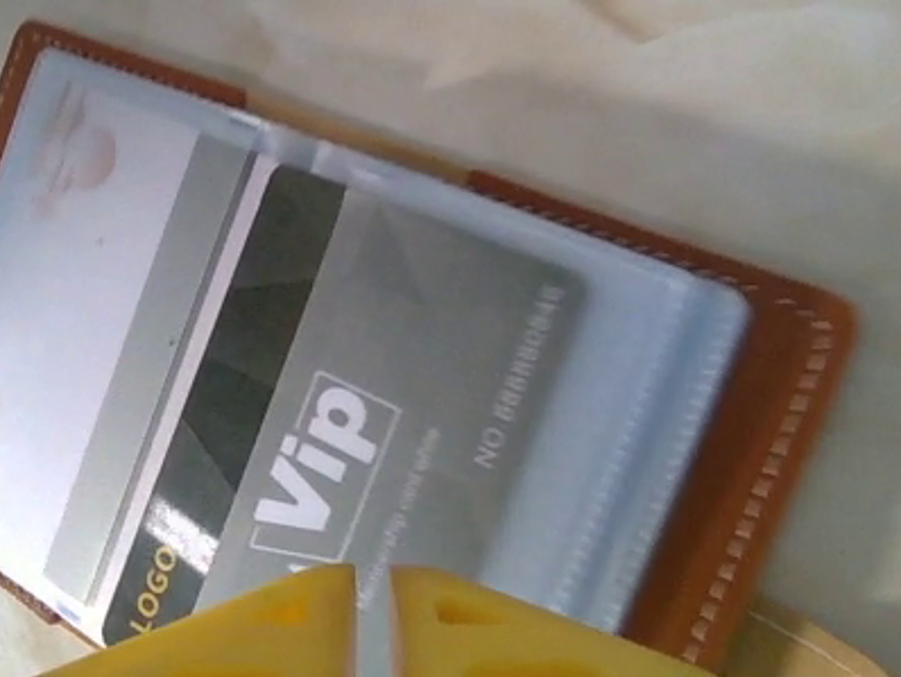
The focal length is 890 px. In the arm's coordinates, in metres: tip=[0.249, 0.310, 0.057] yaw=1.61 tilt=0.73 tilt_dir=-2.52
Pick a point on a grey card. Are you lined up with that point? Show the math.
Grey card: at (370, 424)
Where the gripper would land, going straight down: (482, 558)
Offset right in the image ≈ -0.017 m
Offset up in the image ≈ 0.019 m
Image right, in the arm's axes = (cos(yaw), sin(yaw)) = (cos(1.61), sin(1.61)) = (-0.039, 0.999)
Image up, in the arm's axes = (-sin(yaw), cos(yaw)) = (-0.999, -0.039)
Move = offset right × image right + offset up × image up = -0.017 × (-0.039, 0.999) + 0.019 × (-0.999, -0.039) = (-0.018, -0.018) m
Target = tip + move = (0.249, 0.310) + (-0.018, -0.018) = (0.231, 0.292) m
Distance to move = √((-0.018)² + (-0.018)²) = 0.025 m
Lined up (within 0.02 m)? 0.025 ≥ 0.02, so no
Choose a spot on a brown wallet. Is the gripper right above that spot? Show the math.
Brown wallet: at (773, 424)
Where the gripper would land, going straight down: (482, 558)
Offset right in the image ≈ 0.038 m
Offset up in the image ≈ 0.019 m
Image right, in the arm's axes = (cos(yaw), sin(yaw)) = (cos(1.61), sin(1.61)) = (-0.039, 0.999)
Image up, in the arm's axes = (-sin(yaw), cos(yaw)) = (-0.999, -0.039)
Move = offset right × image right + offset up × image up = 0.038 × (-0.039, 0.999) + 0.019 × (-0.999, -0.039) = (-0.020, 0.037) m
Target = tip + move = (0.249, 0.310) + (-0.020, 0.037) = (0.229, 0.347) m
Distance to move = √((-0.020)² + 0.037²) = 0.042 m
Lined up (within 0.02 m)? 0.042 ≥ 0.02, so no
